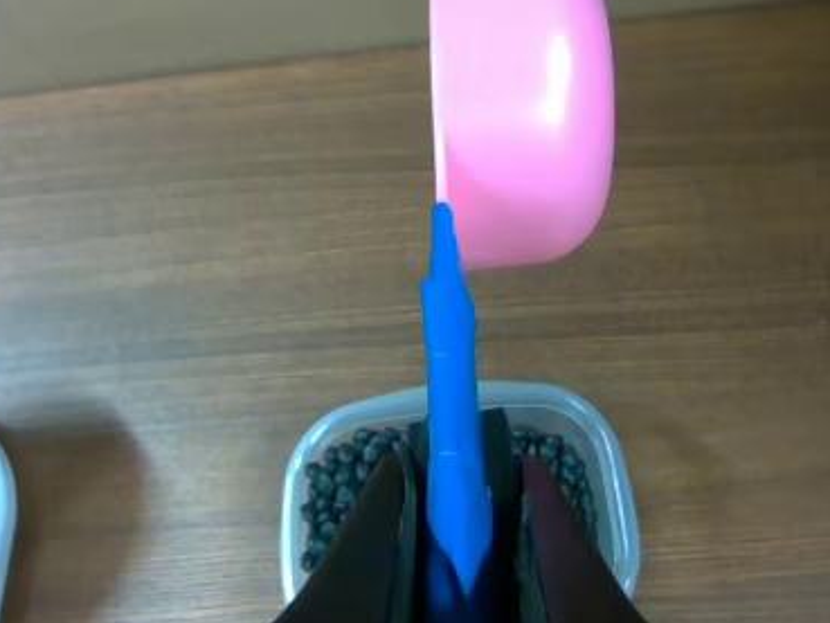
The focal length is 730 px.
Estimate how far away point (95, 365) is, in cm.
45.6
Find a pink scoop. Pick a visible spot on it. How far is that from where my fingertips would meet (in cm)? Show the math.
Where the fingertips would meet: pixel (465, 491), depth ≈ 9.5 cm
Pink scoop: pixel (522, 66), depth ≈ 12.9 cm
Ahead = object depth - fingertip depth = 12.9 - 9.5 = 3.4 cm
Right of the fingertips ≈ 1.0 cm
Down from the fingertips ≈ -6.3 cm
Distance = sqrt(ahead^2 + right^2 + down^2) = sqrt(3.4^2 + 1.0^2 + (-6.3)^2) = 7.2 cm
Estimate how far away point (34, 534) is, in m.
0.409
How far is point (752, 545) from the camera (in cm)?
38.0
